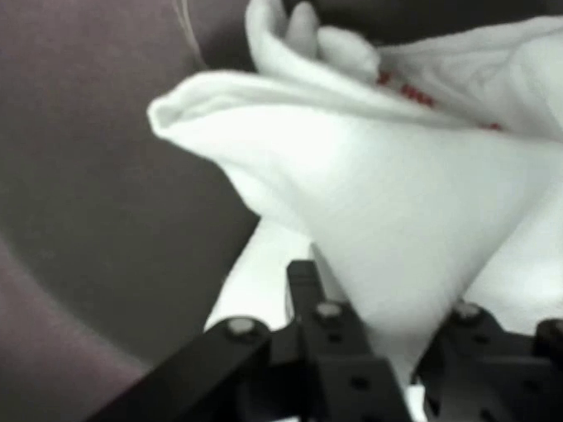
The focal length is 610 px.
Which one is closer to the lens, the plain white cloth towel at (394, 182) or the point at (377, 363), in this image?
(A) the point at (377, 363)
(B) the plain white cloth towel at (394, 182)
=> (A)
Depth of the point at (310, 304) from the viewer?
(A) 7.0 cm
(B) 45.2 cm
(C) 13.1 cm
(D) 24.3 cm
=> (C)
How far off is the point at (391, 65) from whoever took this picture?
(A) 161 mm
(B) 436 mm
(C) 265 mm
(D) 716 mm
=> (A)
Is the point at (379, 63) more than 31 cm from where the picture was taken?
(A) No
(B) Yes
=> (A)
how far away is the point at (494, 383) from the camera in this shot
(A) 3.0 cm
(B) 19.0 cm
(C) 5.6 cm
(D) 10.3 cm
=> (D)
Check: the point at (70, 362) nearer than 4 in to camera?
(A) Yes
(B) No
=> (B)
